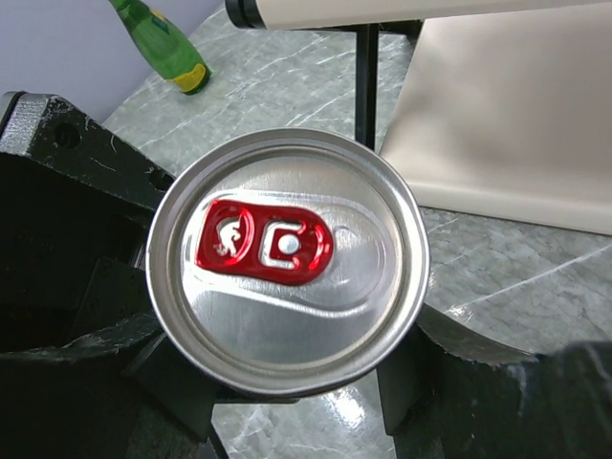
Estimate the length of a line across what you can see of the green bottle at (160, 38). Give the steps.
True span ~ 6.0 cm
Edge pixels: (143, 56), (173, 26)
Apparent span = sqrt((173 - 143)**2 + (56 - 26)**2) = 42 px
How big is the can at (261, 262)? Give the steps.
True span ~ 5.7 cm
Edge pixels: (146, 262), (428, 262)
Apparent span = 428 - 146 = 282 px
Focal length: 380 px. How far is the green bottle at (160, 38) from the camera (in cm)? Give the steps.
Depth = focal length * true span / apparent span = 380 * 6.0 / 42 = 54.3 cm
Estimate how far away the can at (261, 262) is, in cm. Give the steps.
Depth = focal length * true span / apparent span = 380 * 5.7 / 282 = 7.7 cm
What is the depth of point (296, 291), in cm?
7.5
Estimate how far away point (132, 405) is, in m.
0.07
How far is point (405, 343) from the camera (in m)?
0.09
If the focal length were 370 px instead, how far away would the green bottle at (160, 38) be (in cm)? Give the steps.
Depth = focal length * true span / apparent span = 370 * 6.0 / 42 = 52.9 cm
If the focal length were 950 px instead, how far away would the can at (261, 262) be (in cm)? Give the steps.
Depth = focal length * true span / apparent span = 950 * 5.7 / 282 = 19.2 cm
